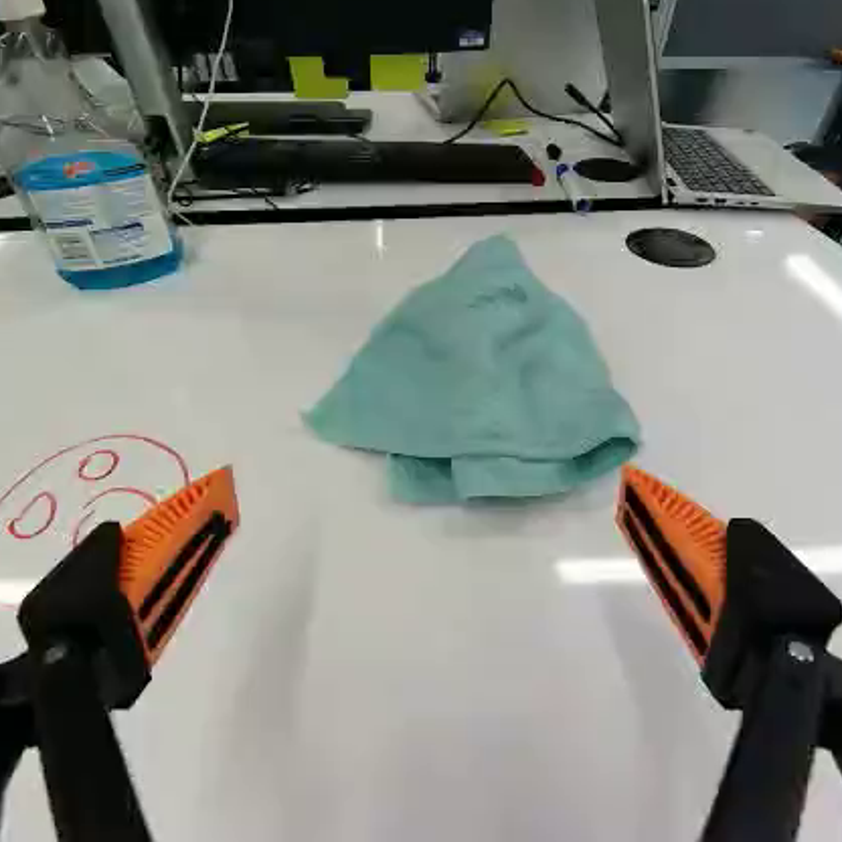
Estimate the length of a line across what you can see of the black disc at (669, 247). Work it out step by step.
True size ~ 9.1 cm
Endpoints: (626, 242), (714, 253)
Size in the image = sqrt((714 - 626)**2 + (253 - 242)**2) = 89 px
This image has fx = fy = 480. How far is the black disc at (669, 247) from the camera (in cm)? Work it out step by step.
Depth = focal length * true size / size in the image = 480 * 9.1 / 89 = 49.1 cm
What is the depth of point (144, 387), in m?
0.360
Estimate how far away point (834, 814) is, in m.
0.174
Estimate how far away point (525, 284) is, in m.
0.353
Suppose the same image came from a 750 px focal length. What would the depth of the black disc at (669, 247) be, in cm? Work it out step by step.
Depth = focal length * true size / size in the image = 750 * 9.1 / 89 = 76.7 cm
